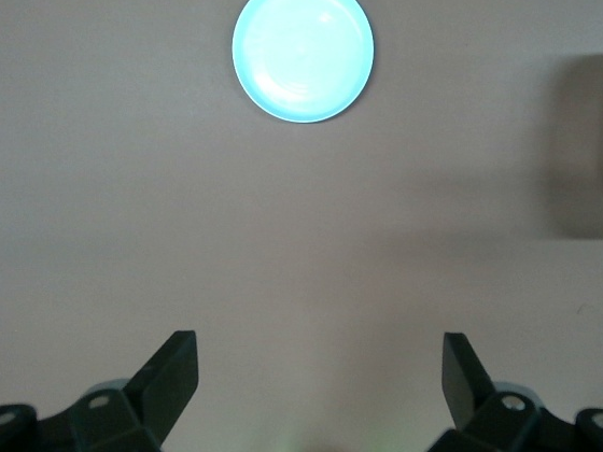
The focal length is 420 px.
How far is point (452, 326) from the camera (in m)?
0.625
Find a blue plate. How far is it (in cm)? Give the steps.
Position in the image: (303, 38)
Opposite edges: (233, 48), (373, 48)
Size in pixels = 373 - 233 = 140 px
Physical size ≈ 18.5 cm
Depth = focal length × physical size / size in pixels = 420 × 18.5 / 140 = 55.5 cm
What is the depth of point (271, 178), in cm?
59.2
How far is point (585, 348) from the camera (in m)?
0.628
